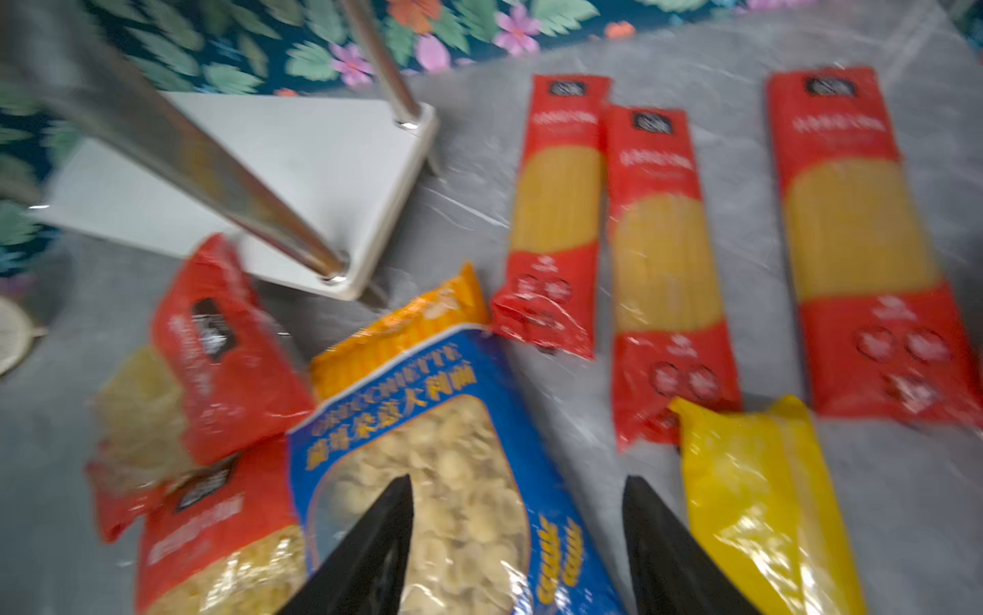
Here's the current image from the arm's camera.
Bucketing x into two bins where bin 0 is the left half, which does the yellow spaghetti pack located at column 766, row 521 fall in, column 1 or column 0?
A. column 1 B. column 0
-> A
If the arm must grab whichever item is horizontally nearer the left edge of the image, which does it take, the yellow spaghetti pack located at column 766, row 521 or the red pack located at column 544, row 300?
A. the yellow spaghetti pack B. the red pack
-> B
